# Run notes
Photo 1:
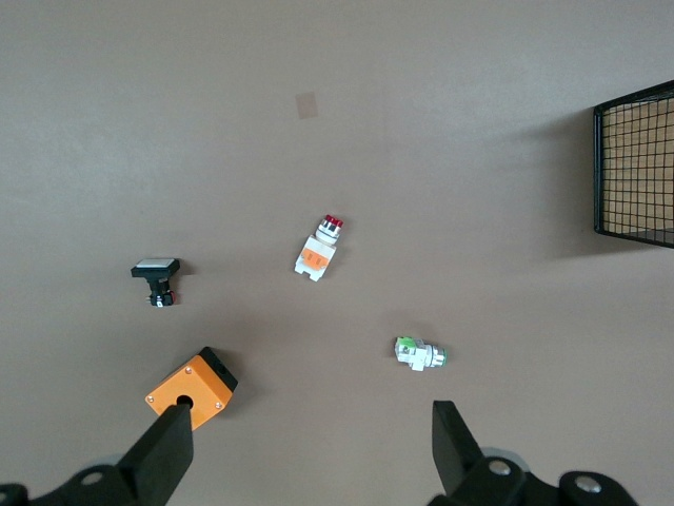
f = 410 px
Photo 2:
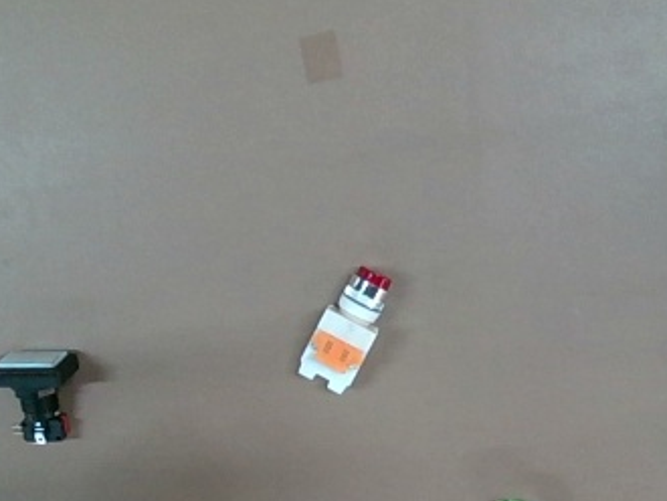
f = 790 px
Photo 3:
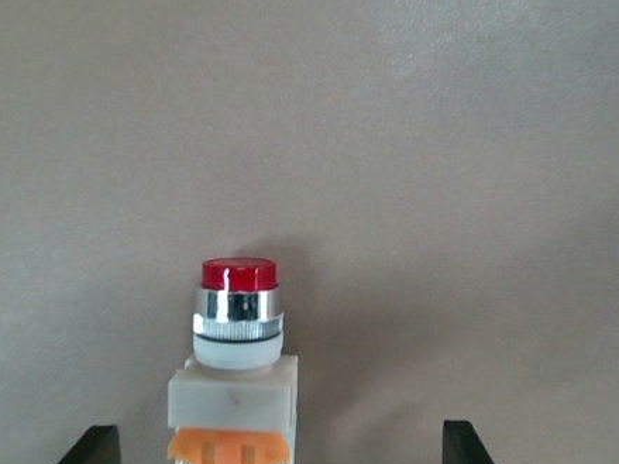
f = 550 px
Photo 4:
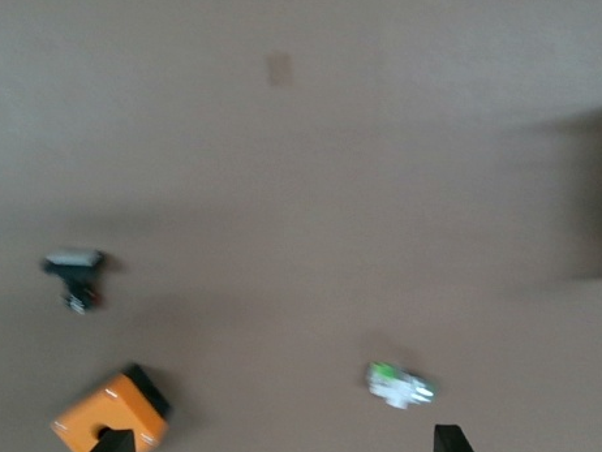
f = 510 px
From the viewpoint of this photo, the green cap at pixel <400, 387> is 51.6 cm away.
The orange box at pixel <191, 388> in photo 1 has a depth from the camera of 50.4 cm.
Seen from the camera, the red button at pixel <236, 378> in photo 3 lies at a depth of 16.7 cm.
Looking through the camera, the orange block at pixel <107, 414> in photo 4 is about 49.6 cm away.
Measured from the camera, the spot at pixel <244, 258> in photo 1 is 53.8 cm away.
